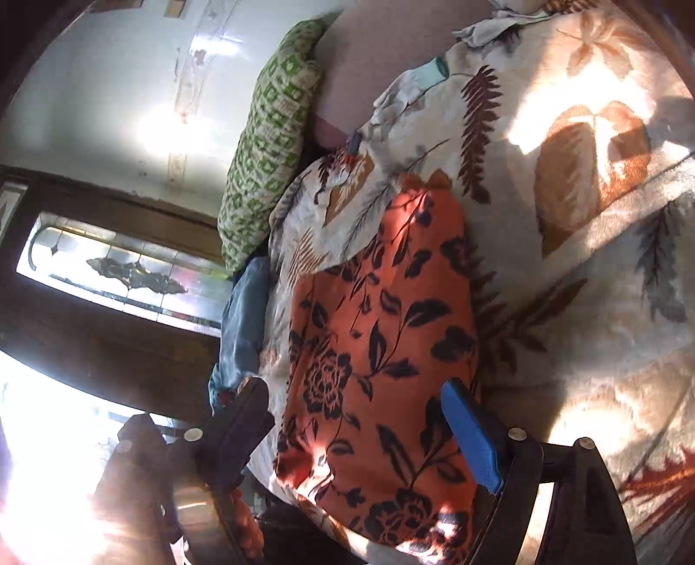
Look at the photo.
> What's the distance to the spot at column 476, row 443 from the camera position?
[a] 5.0 inches
[b] 3.0 inches
[c] 1.7 inches
b
> quick q: the spot at column 331, row 412 farther from cam than the spot at column 404, row 263?
[a] No
[b] Yes
b
> From the camera's point of view, which is nearer: the spot at column 283, row 239 or the spot at column 535, row 290?
[a] the spot at column 283, row 239
[b] the spot at column 535, row 290
b
> If I'm looking through this camera, how far away is the spot at column 434, row 191?
[a] 3.8 inches
[b] 7.4 inches
b
> Say the depth of the spot at column 381, row 305.
[a] 8.1 inches
[b] 5.3 inches
[c] 12.5 inches
a
